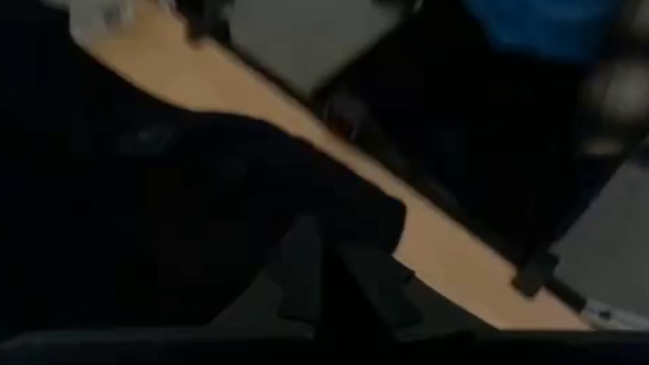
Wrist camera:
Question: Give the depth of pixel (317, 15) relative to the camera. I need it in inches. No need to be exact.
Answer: 65 inches

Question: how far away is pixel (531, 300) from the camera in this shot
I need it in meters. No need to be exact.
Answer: 0.48 meters

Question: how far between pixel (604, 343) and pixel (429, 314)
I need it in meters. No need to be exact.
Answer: 0.03 meters

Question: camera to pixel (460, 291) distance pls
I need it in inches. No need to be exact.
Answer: 19 inches

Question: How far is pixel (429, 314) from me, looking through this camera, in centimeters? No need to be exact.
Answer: 6 centimeters

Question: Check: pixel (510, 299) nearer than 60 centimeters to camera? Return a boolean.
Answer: true

